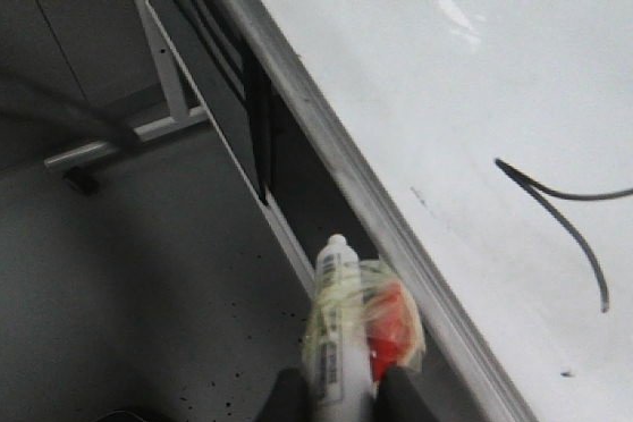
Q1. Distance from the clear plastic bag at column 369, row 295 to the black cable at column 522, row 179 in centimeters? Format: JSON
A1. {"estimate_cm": 12.1}

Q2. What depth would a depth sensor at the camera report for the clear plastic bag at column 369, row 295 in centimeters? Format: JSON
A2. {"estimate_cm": 13.9}

